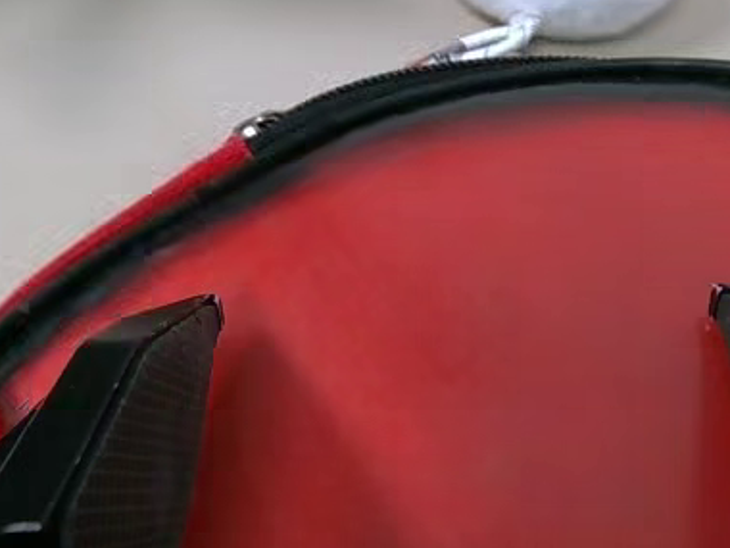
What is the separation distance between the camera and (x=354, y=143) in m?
0.12

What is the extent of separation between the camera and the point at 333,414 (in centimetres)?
9.9

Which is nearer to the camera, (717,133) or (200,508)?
(200,508)

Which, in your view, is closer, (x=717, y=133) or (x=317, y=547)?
(x=317, y=547)

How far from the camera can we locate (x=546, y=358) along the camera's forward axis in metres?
0.10

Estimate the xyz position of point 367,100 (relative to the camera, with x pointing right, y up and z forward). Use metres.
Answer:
(0.001, 0.028, 0.123)

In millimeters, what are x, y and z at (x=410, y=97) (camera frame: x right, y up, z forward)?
(7, 29, 123)

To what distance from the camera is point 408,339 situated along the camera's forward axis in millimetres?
104

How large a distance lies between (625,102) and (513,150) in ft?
0.08

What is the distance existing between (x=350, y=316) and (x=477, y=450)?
26mm

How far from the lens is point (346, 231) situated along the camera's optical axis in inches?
4.49

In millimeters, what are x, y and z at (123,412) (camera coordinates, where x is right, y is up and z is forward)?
(-22, -13, 70)

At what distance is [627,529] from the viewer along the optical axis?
0.281 ft

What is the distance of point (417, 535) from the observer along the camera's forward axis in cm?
8.9

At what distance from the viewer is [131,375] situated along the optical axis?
0.07 metres

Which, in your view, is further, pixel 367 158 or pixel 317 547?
pixel 367 158

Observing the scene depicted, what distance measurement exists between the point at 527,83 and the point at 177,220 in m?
0.06

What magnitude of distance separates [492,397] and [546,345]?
0.035 ft

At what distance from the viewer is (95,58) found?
0.673 ft

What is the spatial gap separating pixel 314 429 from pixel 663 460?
1.70 inches
